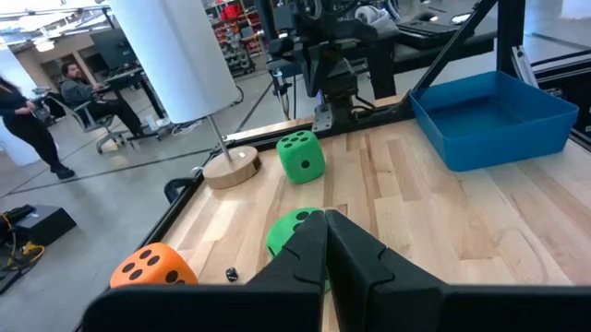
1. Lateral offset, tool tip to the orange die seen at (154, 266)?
left: 19.3 cm
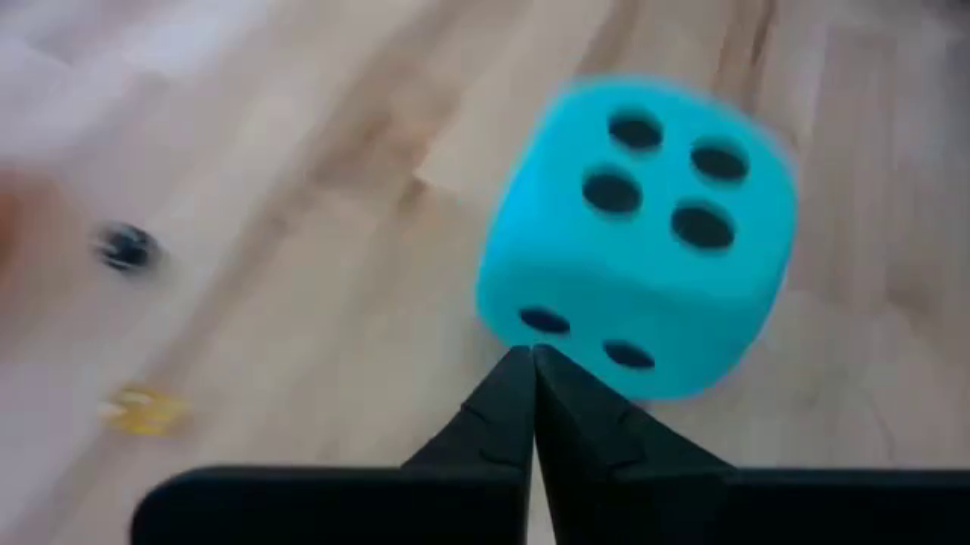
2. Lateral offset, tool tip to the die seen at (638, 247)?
right: 2.8 cm
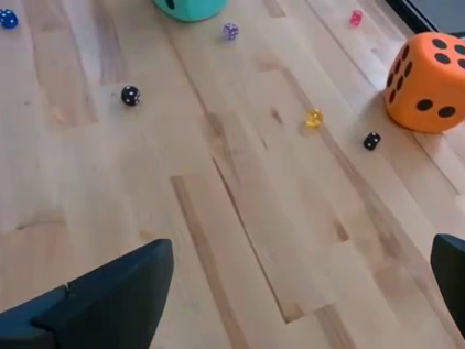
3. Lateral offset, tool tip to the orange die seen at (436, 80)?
right: 14.8 cm
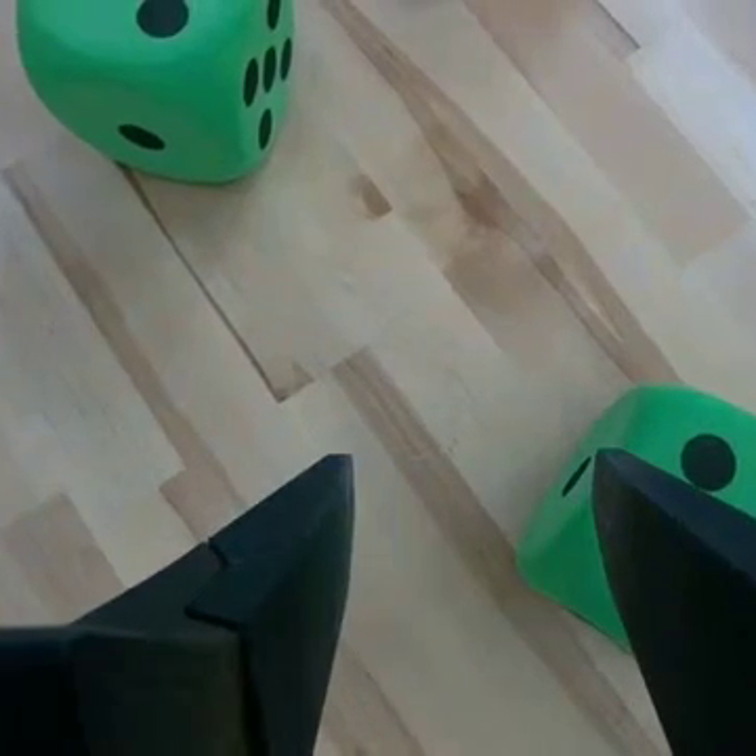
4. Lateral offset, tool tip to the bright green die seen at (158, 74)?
left: 9.8 cm
